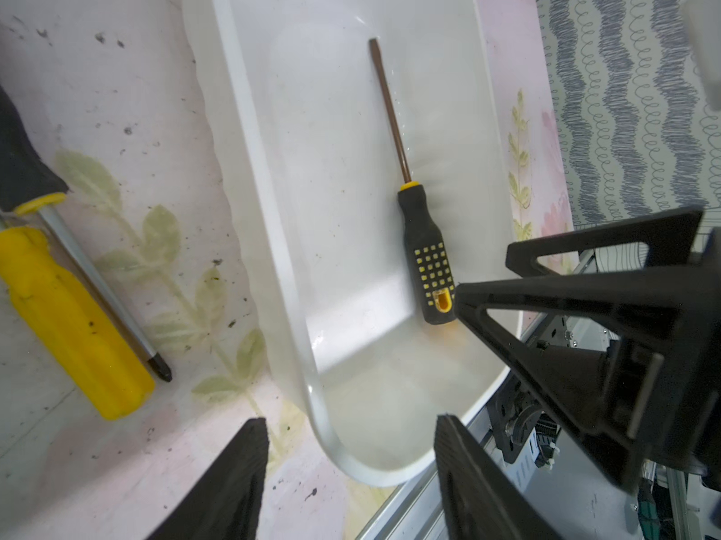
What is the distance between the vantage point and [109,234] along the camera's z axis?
11.8 centimetres

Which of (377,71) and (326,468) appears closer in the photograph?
(326,468)

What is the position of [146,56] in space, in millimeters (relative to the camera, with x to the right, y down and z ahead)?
(-94, -88, 127)

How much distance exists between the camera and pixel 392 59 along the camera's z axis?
217 millimetres

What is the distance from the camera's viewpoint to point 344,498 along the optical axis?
187mm

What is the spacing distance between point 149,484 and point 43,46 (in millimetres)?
165

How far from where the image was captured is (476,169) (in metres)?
0.207

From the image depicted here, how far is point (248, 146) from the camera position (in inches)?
3.54

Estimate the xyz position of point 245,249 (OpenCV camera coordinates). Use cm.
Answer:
(-5.4, -0.9, 14.0)

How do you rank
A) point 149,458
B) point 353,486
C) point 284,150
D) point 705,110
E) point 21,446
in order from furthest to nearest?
point 705,110, point 353,486, point 284,150, point 149,458, point 21,446

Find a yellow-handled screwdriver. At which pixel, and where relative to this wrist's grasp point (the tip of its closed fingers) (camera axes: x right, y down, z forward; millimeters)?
(65, 323), offset (-95, -32, 1)

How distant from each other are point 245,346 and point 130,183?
8.5cm

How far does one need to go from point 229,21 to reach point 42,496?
161 mm

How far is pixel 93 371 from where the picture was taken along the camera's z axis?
101 mm

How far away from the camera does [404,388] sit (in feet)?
0.592

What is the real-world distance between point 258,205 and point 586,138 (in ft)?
2.011

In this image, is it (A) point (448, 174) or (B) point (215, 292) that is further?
(A) point (448, 174)

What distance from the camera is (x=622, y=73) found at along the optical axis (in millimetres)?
456
